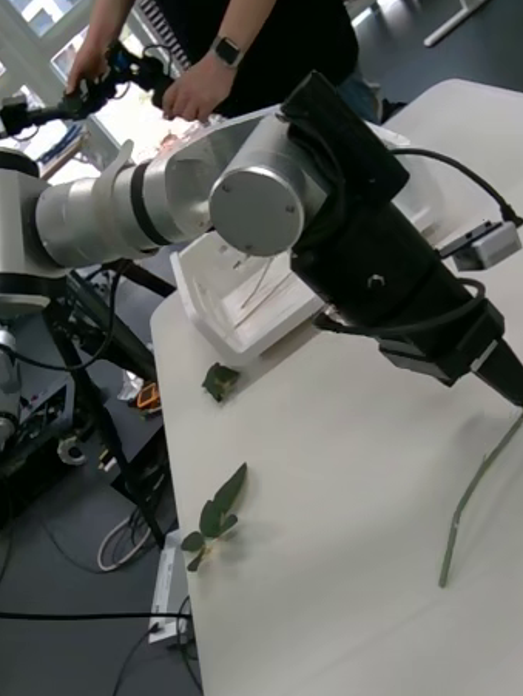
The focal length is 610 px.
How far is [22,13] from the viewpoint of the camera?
4.241 meters

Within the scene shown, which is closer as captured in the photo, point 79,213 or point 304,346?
point 79,213

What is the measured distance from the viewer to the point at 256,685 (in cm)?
51.4

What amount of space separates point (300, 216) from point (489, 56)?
9.900 ft

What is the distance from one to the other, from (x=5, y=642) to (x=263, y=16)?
6.855ft

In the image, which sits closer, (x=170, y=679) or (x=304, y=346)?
(x=304, y=346)

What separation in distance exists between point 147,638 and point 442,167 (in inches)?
57.12

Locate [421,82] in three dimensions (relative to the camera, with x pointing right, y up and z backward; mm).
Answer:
(816, 1347, -3192)

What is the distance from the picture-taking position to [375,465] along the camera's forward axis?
24.06 inches

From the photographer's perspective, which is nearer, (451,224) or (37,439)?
(451,224)

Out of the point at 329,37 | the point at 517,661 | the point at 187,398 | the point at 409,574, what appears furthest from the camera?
the point at 329,37

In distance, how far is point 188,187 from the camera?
1.634 feet

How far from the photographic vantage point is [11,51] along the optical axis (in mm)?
4285

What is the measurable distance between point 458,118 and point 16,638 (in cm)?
209.3

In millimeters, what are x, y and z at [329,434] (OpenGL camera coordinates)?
(77, -98, -684)

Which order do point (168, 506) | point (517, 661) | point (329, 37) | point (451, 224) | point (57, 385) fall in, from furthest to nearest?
1. point (57, 385)
2. point (168, 506)
3. point (329, 37)
4. point (451, 224)
5. point (517, 661)

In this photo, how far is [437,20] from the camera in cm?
362.5

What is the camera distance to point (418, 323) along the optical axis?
0.441 metres

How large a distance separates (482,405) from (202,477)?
36.0 cm

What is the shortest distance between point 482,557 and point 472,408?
6.30 inches

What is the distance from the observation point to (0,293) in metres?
0.531

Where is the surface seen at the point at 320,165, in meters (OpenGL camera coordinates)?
(0.039, 0.121, -0.414)

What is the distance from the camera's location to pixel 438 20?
3625 millimetres
